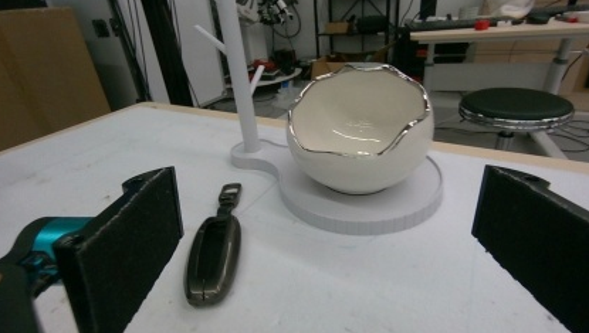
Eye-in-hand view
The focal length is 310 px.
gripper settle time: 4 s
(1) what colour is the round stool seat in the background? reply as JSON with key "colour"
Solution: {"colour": "dark green"}
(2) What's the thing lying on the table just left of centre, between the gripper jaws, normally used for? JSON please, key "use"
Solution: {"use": "locking, unlocking and starting a car"}
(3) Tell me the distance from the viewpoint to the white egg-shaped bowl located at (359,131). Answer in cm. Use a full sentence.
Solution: Looking through the camera, the white egg-shaped bowl located at (359,131) is about 33.7 cm away.
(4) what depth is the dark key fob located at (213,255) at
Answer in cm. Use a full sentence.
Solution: The dark key fob located at (213,255) is at a depth of 23.5 cm.
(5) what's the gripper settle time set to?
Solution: 4 s
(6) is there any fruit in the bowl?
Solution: No, it's empty
